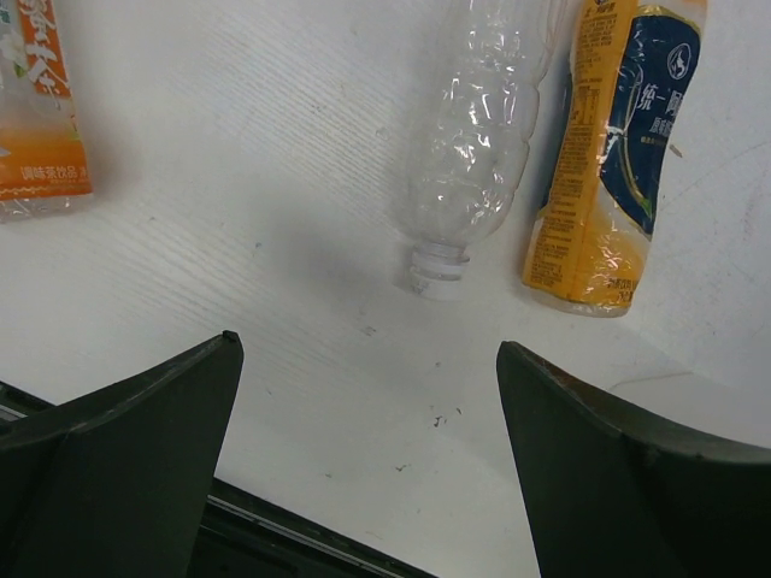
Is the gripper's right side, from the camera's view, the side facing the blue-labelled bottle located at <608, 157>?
yes

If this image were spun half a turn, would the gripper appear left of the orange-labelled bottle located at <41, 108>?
yes

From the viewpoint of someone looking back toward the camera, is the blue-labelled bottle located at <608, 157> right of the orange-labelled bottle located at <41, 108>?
no

